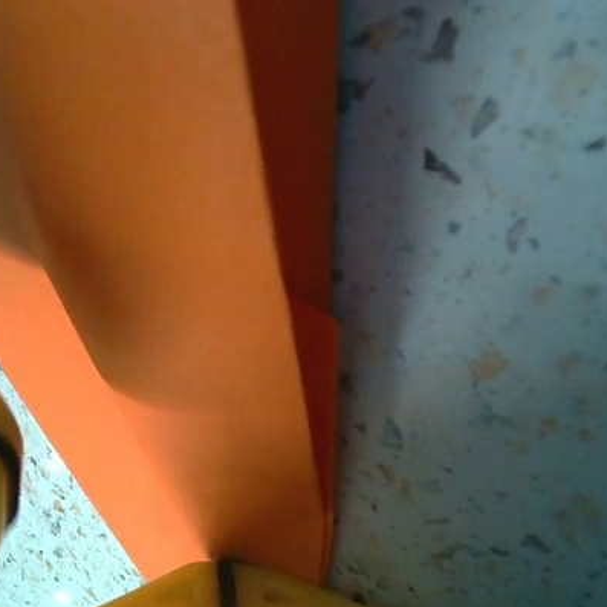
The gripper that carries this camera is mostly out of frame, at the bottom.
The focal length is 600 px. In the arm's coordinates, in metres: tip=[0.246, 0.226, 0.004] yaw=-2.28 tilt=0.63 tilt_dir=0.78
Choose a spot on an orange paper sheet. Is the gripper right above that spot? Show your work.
Orange paper sheet: at (159, 214)
Spot straight below the gripper: (238, 590)
Error right in the image ~ -0.009 m
Error up in the image ~ 0.057 m
Image right, in the arm's axes = (cos(yaw), sin(yaw)) = (cos(-2.28), sin(-2.28)) = (-0.651, -0.759)
Image up, in the arm's axes = (-sin(yaw), cos(yaw)) = (0.759, -0.651)
Move = error right * image right + error up * image up = -0.009 * (-0.651, -0.759) + 0.057 * (0.759, -0.651) = (0.049, -0.030) m
Goal = tip + move = (0.246, 0.226) + (0.049, -0.030) = (0.295, 0.196) m
Distance to move = sqrt(0.049**2 + (-0.030)**2) = 0.057 m
Lined up (within 0.02 m)? 0.057 >= 0.02, so no
